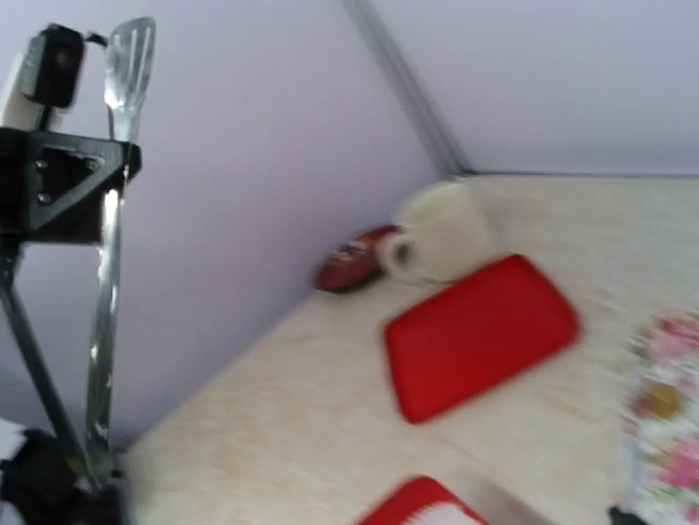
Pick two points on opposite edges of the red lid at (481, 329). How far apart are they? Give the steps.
Real size ≈ 18.7 cm
Edge pixels: (392, 378), (556, 290)
Size in the image = √((556 - 392)² + (378 - 290)²) = 186 px
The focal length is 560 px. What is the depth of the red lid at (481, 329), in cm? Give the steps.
Depth = focal length · real size / size in the image = 560 · 18.7 / 186 = 56.3 cm
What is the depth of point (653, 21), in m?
0.52
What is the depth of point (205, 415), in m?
0.72
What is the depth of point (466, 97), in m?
0.85
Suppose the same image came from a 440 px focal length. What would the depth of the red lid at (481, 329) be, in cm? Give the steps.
Depth = focal length · real size / size in the image = 440 · 18.7 / 186 = 44.2 cm
